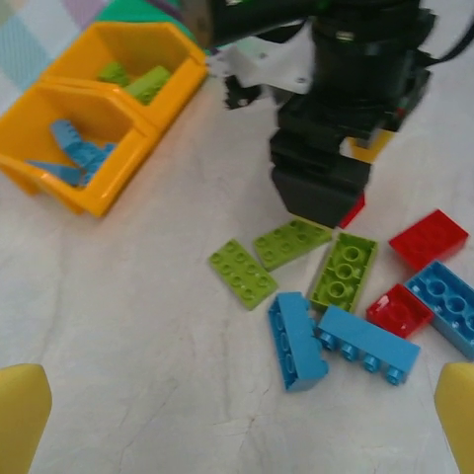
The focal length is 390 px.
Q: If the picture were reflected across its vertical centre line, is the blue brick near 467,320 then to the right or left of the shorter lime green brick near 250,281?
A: left
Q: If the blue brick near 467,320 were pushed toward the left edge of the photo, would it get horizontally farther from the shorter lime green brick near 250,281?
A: no
